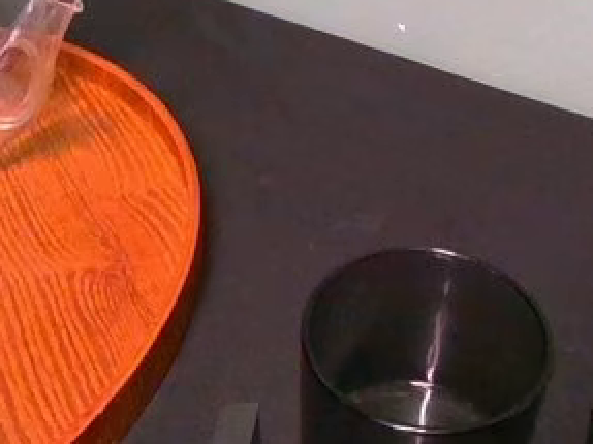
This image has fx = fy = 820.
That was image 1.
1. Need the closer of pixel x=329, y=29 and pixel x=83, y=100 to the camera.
pixel x=83, y=100
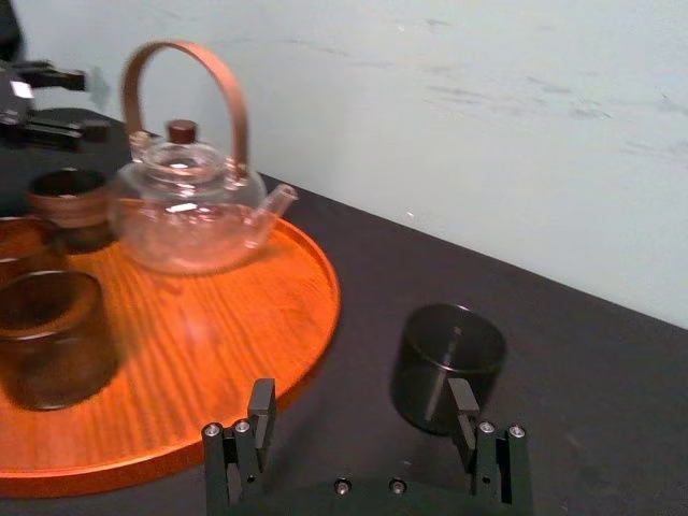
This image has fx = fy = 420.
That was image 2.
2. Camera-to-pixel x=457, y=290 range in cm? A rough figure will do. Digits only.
42
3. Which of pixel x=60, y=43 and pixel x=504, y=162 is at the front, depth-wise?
pixel x=504, y=162
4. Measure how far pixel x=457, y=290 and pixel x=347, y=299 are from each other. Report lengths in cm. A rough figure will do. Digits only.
11
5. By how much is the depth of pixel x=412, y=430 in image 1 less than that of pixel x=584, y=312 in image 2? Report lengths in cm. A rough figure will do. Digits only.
22
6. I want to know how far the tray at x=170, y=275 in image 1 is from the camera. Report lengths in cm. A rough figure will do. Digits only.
31
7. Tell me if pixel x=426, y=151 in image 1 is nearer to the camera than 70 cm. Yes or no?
Yes.
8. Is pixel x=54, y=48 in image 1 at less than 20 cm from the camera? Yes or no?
No.
